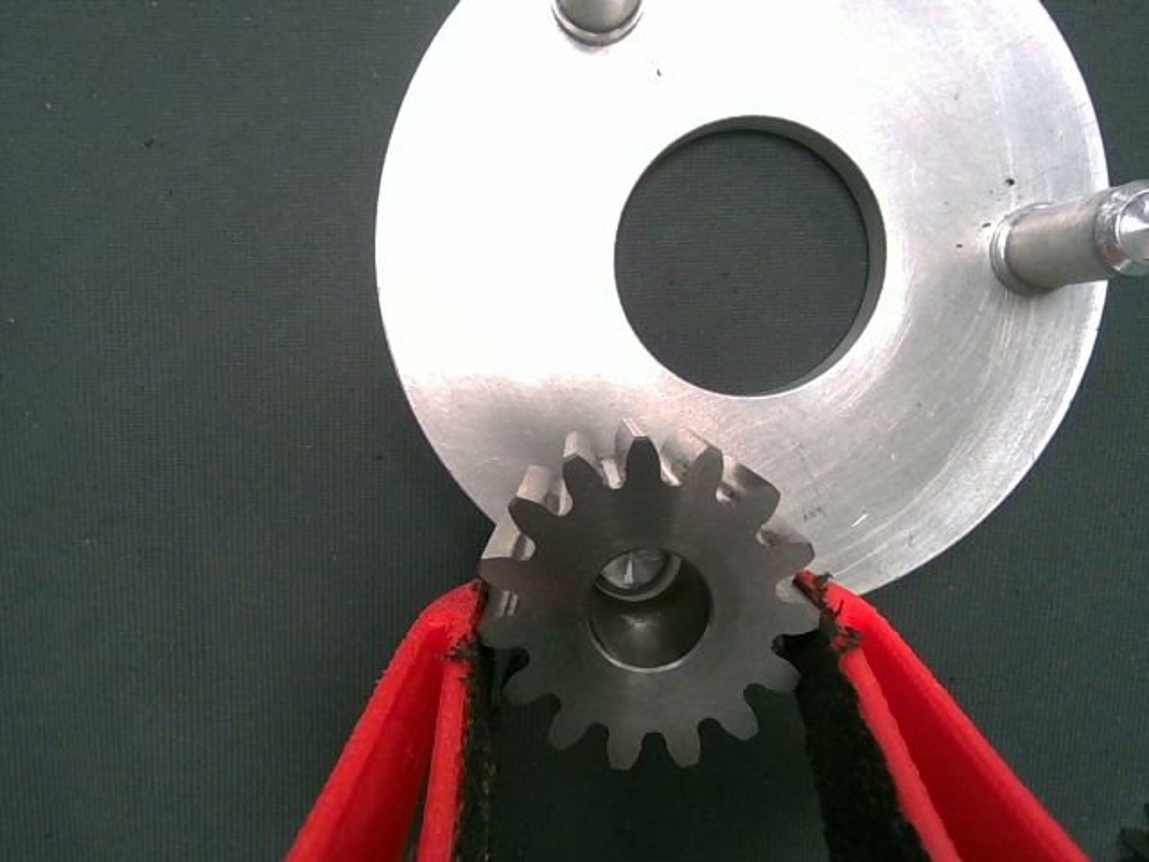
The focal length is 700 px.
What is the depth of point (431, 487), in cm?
13.7
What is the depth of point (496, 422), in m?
0.129
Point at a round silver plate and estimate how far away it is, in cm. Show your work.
Location: (952, 112)
Endpoints: (381, 295), (1103, 295)
Span in pixels = 1103 − 381 = 722 px
True span ≈ 13.4 cm
Distance = focal length × true span / span in pixels = 700 × 13.4 / 722 = 13.0 cm
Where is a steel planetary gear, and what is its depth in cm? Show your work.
Location: (604, 615)
Endpoints: (501, 522), (796, 684)
Span in pixels = √((796 − 501)² + (684 − 522)²) = 337 px
True span ≈ 4.2 cm
Distance = focal length × true span / span in pixels = 700 × 4.2 / 337 = 8.7 cm
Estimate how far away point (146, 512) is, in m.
0.135
